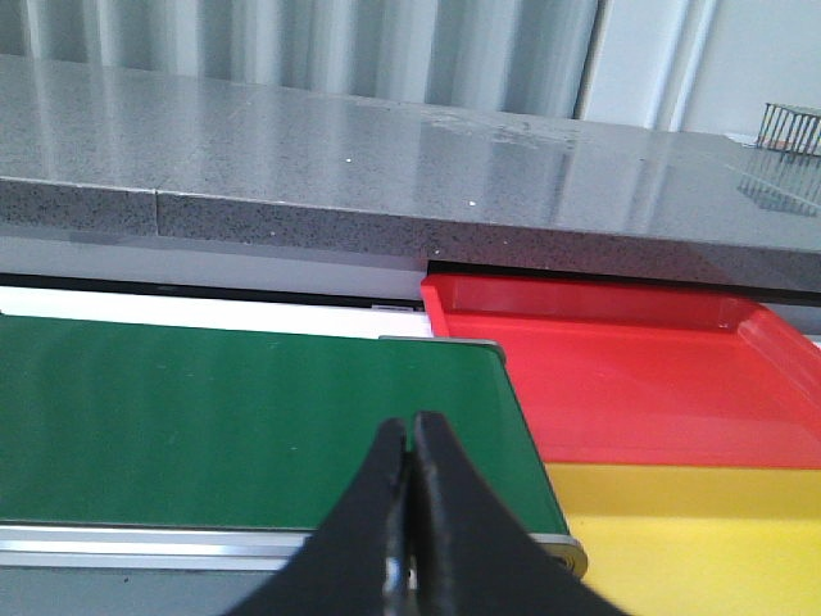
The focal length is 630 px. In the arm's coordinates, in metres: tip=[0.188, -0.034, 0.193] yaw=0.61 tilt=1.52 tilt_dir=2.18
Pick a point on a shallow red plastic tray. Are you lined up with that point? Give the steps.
Shallow red plastic tray: pixel (631, 375)
Going straight down, the gripper lands: below the image
Gap right in the image ≈ 0.186 m
Gap up in the image ≈ 0.350 m
Image right, in the arm's axes = (cos(yaw), sin(yaw)) = (cos(0.61), sin(0.61)) = (0.820, 0.573)
Image up, in the arm's axes = (-sin(yaw), cos(yaw)) = (-0.573, 0.820)
Move = gap right * image right + gap up * image up = 0.186 * (0.820, 0.573) + 0.350 * (-0.573, 0.820) = (-0.048, 0.394) m
Goal = tip + move = (0.188, -0.034) + (-0.048, 0.394) = (0.140, 0.360) m
Length of the move = sqrt((-0.048)^2 + 0.394^2) = 0.397 m
Lined up (within 0.02 m)? 0.397 >= 0.02, so no
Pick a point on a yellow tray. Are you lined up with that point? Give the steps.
Yellow tray: pixel (680, 539)
Going straight down, the gripper lands: below the image
Gap right in the image ≈ 0.160 m
Gap up in the image ≈ 0.180 m
Image right, in the arm's axes = (cos(yaw), sin(yaw)) = (cos(0.61), sin(0.61)) = (0.820, 0.573)
Image up, in the arm's axes = (-sin(yaw), cos(yaw)) = (-0.573, 0.820)
Move = gap right * image right + gap up * image up = 0.160 * (0.820, 0.573) + 0.180 * (-0.573, 0.820) = (0.028, 0.239) m
Goal = tip + move = (0.188, -0.034) + (0.028, 0.239) = (0.216, 0.205) m
Length of the move = sqrt(0.028^2 + 0.239^2) = 0.241 m
Lined up (within 0.02 m)? 0.241 >= 0.02, so no
